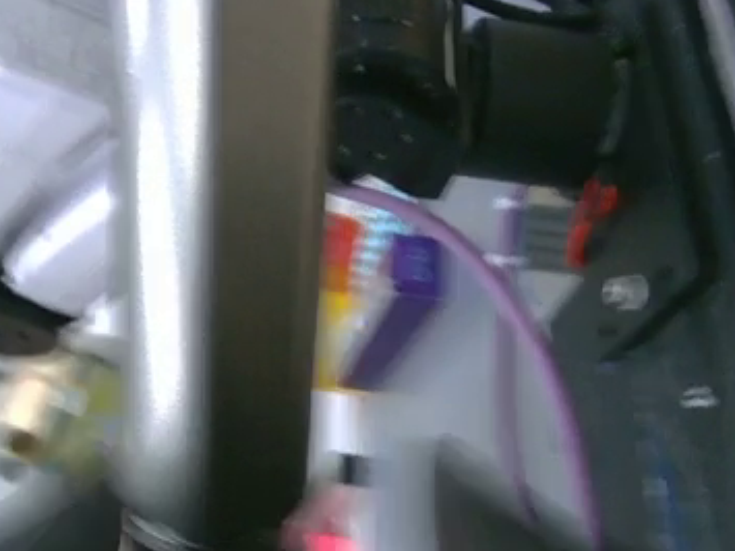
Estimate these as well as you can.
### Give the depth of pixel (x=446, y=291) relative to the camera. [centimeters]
55.5 centimeters

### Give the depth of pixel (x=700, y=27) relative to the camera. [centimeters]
32.1 centimeters

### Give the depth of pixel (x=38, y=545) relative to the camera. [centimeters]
8.9 centimeters

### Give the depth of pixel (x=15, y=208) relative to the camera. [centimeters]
36.6 centimeters

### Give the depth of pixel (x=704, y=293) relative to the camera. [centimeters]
28.0 centimeters

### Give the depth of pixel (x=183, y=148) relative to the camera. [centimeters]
7.7 centimeters

